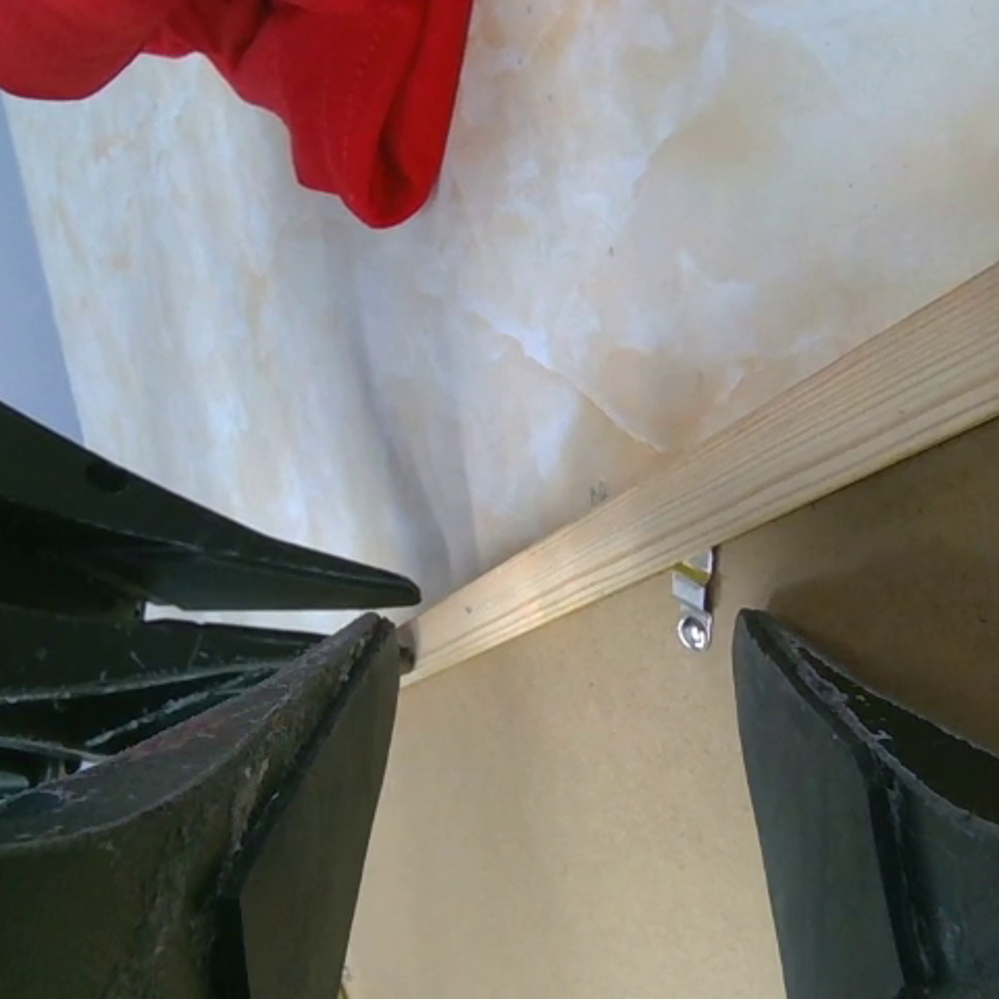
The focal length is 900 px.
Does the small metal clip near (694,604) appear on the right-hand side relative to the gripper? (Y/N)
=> Y
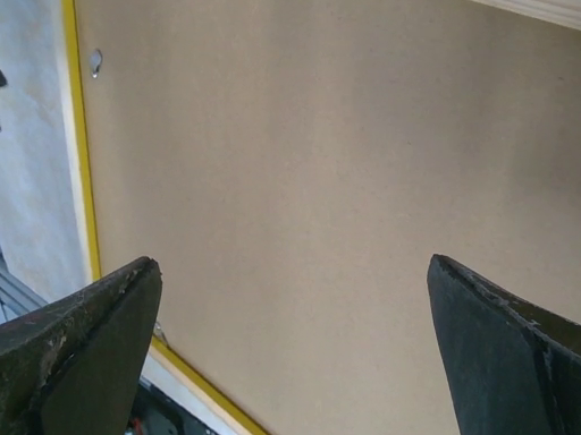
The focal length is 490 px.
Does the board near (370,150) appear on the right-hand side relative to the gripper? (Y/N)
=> Y
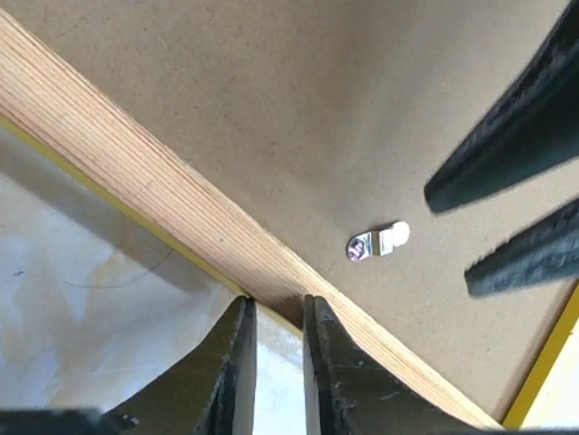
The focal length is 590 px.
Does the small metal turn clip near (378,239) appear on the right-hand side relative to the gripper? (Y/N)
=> Y
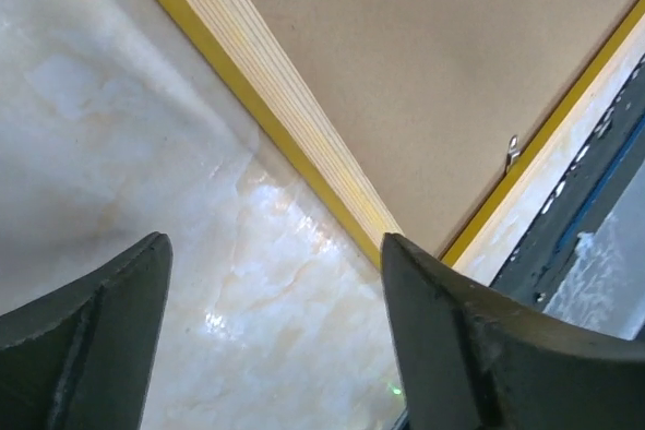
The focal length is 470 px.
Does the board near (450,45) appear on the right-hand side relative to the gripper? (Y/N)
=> Y
